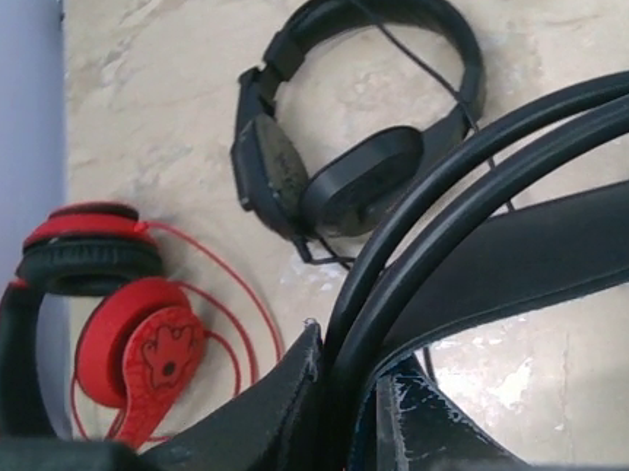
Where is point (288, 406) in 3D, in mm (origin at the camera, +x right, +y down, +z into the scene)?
(-4, 26, 98)

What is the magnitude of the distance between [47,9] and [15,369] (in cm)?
36.2

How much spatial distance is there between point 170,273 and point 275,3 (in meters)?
0.229

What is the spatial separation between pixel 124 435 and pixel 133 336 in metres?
0.068

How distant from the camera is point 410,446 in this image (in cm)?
8.1

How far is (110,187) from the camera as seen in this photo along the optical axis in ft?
1.755

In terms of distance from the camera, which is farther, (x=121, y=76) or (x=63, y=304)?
(x=121, y=76)

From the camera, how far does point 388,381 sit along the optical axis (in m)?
0.112

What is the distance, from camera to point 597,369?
336 millimetres

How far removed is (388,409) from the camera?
99 millimetres

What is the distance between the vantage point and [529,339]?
35.8 centimetres

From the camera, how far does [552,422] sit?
341mm

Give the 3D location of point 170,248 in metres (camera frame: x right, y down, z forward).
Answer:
(-0.107, 0.010, 0.491)

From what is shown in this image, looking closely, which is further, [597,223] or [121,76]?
[121,76]

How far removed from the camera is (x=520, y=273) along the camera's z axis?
0.108 metres

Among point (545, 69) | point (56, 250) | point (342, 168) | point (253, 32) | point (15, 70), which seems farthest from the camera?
point (15, 70)

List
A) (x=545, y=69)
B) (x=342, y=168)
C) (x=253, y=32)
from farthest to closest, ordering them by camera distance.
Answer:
(x=253, y=32) > (x=545, y=69) > (x=342, y=168)

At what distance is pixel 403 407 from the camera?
9.7 cm

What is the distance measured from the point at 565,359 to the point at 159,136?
1.170ft

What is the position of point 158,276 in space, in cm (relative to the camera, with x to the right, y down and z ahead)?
(-10.8, 2.9, 45.9)

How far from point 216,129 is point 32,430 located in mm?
262

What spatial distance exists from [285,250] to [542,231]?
340 mm

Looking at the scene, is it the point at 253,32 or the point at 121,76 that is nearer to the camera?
the point at 253,32
